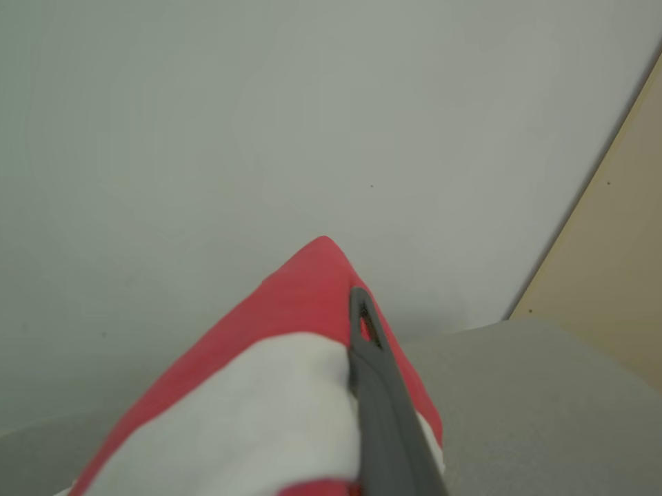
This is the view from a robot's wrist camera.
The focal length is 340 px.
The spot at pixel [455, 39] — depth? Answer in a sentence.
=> The estimated depth of the spot at pixel [455, 39] from the camera is 46.9 cm.
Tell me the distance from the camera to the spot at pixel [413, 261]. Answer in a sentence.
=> The picture puts the spot at pixel [413, 261] at a depth of 63.0 cm.
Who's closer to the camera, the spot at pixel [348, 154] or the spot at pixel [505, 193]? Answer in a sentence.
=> Of the spot at pixel [348, 154] and the spot at pixel [505, 193], the camera is closer to the spot at pixel [348, 154].
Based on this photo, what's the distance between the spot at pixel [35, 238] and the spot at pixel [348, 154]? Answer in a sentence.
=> The segment joining the spot at pixel [35, 238] and the spot at pixel [348, 154] has a length of 39.7 cm.
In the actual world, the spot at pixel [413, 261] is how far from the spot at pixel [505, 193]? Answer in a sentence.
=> The real-world distance between the spot at pixel [413, 261] and the spot at pixel [505, 193] is approximately 22.7 cm.
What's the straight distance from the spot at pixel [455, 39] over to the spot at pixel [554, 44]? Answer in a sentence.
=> Taking depth into account, the spot at pixel [455, 39] and the spot at pixel [554, 44] are 19.4 cm apart.
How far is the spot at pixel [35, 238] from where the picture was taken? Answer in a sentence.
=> Along the camera's viewing axis, the spot at pixel [35, 238] is 39.5 cm out.
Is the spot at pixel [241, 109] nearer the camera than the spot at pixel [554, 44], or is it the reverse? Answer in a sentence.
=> When the spot at pixel [241, 109] and the spot at pixel [554, 44] are compared by distance to the camera, the closer is the spot at pixel [241, 109].
